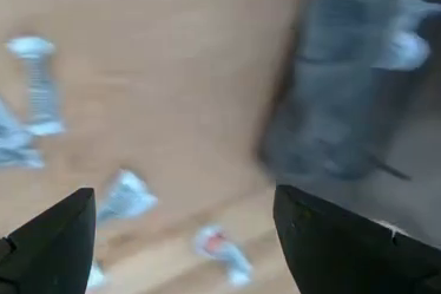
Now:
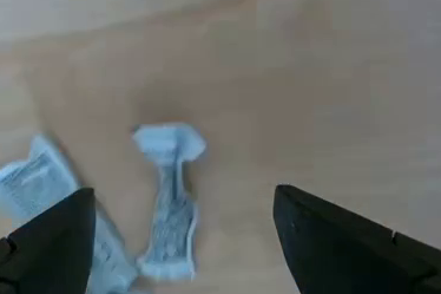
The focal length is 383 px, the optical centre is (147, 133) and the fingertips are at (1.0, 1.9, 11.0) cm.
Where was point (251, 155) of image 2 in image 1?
[79, 49]
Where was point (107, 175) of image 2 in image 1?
out of view
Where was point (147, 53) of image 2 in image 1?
out of view
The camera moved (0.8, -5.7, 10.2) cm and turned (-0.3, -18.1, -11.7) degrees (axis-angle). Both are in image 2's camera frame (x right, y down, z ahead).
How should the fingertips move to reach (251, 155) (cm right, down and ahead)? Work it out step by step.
Same point in image 1: (79, 49)
Lens distortion: small
Without the rotation = (79, 49) rotated by (0.3, 18.1, 11.7) degrees = (219, 47)
Shift in y = 47 - 155 = -108 px
Pixels from centre = 47 - 133 = -86 px
Depth = (focal length * move down - pixels from centre * move ahead) / shift = (383 * (-5.7) - (-86) * 10.2) / (-108) = (-2183.1 - (-877.2)) / (-108) = -1305.9 / (-108) = 12.1 cm
Right of the camera = (x - centre x) * depth / focal length = (251 - 147) * 12.1 / 383 = 3.3 cm
Down from the camera = (y - centre y) * depth / focal length = (155 - 133) * 12.1 / 383 = 0.7 cm
Offset = (right, down, depth) - fingertips = (3.3, 0.7, 12.1) - (1.0, 1.9, 11.0) = (2.3, -1.2, 1.1) cm
Would the fingertips close on that exact spot? maybe
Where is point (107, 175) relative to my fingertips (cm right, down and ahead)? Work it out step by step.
Same point in image 1: out of view, so can't triangulate
Depth by eye: about 12.6 cm
Right of the camera = (x - centre x) * depth / focal length = (107 - 147) * 12.6 / 383 = -1.3 cm
Down from the camera = (y - centre y) * depth / focal length = (175 - 133) * 12.6 / 383 = 1.4 cm
Offset = (right, down, depth) - fingertips = (-1.3, 1.4, 12.6) - (1.0, 1.9, 11.0) = (-2.3, -0.5, 1.6) cm
Would the fingertips close on that exact spot? no
